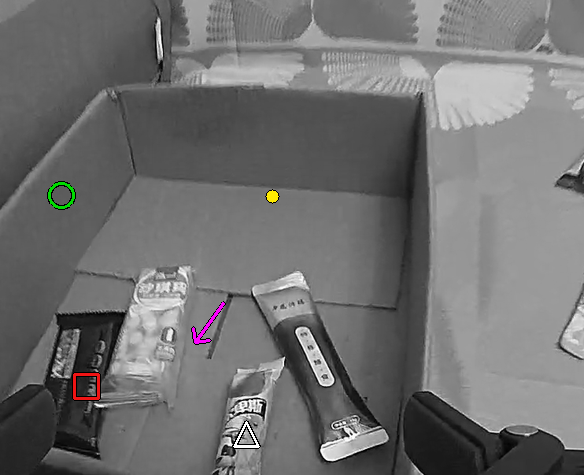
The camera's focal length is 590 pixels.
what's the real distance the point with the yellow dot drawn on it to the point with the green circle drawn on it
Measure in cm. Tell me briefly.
18.7 centimeters

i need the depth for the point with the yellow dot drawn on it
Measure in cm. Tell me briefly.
About 53.1 centimeters.

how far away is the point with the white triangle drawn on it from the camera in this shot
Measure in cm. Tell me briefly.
The camera is 32.3 centimeters from the point with the white triangle drawn on it.

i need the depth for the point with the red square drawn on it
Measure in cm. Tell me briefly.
Close to 36.3 centimeters.

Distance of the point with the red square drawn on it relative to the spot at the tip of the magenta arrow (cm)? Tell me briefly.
About 8.6 centimeters.

